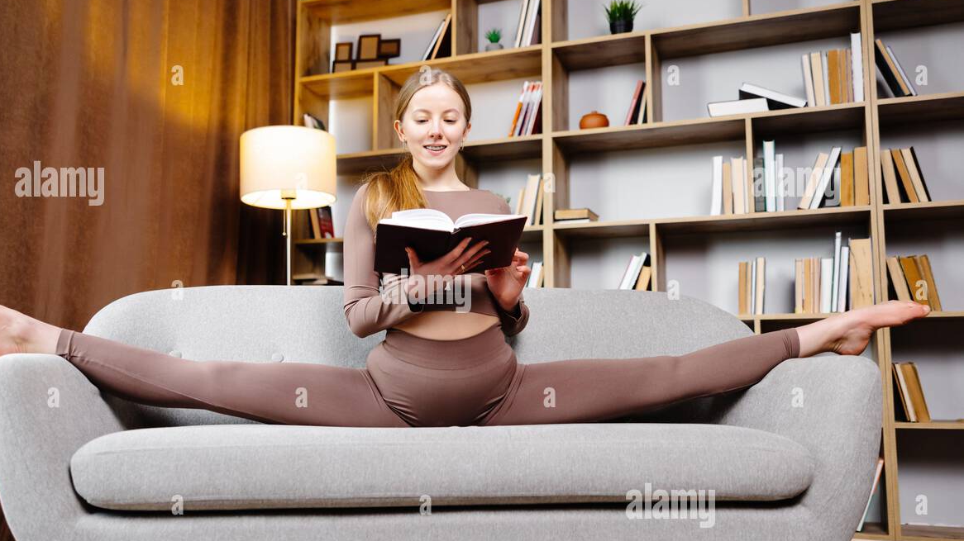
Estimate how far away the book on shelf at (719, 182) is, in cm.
299.0
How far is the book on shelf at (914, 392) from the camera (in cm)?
270.5
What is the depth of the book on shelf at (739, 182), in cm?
296.3
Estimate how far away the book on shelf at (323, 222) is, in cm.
357.2
